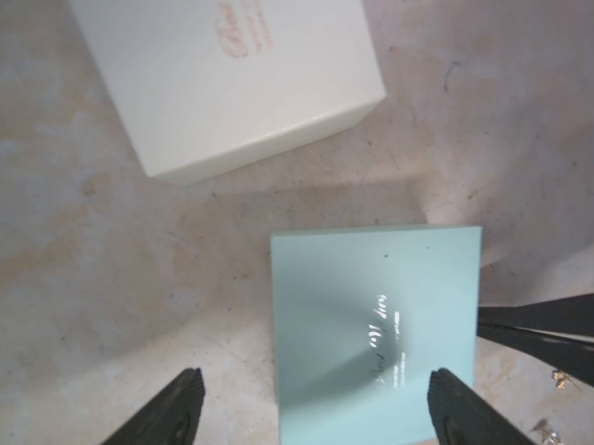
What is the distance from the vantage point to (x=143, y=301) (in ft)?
0.389

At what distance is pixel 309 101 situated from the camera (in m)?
0.092

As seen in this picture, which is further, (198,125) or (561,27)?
(561,27)

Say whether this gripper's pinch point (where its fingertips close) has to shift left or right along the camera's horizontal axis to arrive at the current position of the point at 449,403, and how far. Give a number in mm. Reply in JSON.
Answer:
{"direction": "right", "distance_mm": 43}

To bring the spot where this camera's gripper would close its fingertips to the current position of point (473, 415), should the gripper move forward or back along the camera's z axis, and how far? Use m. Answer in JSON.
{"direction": "back", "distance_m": 0.028}

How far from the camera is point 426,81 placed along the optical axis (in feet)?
0.442

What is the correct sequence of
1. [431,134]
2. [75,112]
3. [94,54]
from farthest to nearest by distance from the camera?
[431,134]
[75,112]
[94,54]

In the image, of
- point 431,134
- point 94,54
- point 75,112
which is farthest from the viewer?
point 431,134

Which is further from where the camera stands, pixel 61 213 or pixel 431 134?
pixel 431 134

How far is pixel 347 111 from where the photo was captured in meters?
0.095

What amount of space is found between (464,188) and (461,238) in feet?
0.180

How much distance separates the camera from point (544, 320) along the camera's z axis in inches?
3.93

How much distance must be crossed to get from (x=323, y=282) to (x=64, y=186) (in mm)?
116

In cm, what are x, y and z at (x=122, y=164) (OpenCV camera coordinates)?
(-7.7, -2.3, 11.5)

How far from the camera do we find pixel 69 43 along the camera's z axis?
4.34 inches

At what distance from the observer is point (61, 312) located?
11.3cm

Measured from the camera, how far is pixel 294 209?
0.127m

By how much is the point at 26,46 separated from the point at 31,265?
3.25 inches

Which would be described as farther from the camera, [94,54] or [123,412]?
[123,412]

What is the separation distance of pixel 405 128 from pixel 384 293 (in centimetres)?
8.6

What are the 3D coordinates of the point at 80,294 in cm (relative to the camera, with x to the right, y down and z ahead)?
(-9.6, 3.0, 11.4)

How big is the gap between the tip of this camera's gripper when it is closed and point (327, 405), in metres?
0.015

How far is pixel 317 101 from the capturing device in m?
0.092

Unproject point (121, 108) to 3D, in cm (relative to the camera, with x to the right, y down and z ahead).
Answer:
(-5.5, -3.4, 8.3)

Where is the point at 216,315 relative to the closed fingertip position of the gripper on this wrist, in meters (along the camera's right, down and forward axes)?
(-0.045, -0.012, 0.031)

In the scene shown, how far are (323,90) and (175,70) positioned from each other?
50 mm

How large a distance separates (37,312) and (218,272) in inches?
3.01
